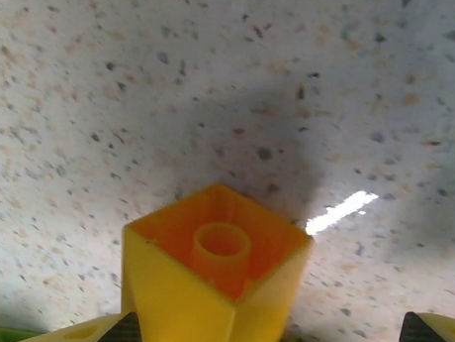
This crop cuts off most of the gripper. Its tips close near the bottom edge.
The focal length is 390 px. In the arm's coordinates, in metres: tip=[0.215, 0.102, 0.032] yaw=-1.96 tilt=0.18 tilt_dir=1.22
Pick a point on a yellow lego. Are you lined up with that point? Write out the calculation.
Yellow lego: at (214, 264)
Going straight down, the gripper lands at: (272, 324)
Gap right in the picture: about -0.012 m
Gap up in the picture: about 0.020 m
Picture right, in the arm's axes = (cos(yaw), sin(yaw)) = (cos(-1.96), sin(-1.96)) = (-0.379, -0.925)
Picture up, in the arm's axes = (-sin(yaw), cos(yaw)) = (0.925, -0.379)
Move = gap right * picture right + gap up * picture up = -0.012 * (-0.379, -0.925) + 0.020 * (0.925, -0.379) = (0.023, 0.004) m
Target = tip + move = (0.215, 0.102) + (0.023, 0.004) = (0.238, 0.106) m
Length of the move = sqrt(0.023^2 + 0.004^2) = 0.023 m
Lined up (within 0.02 m)? 0.023 >= 0.02, so no
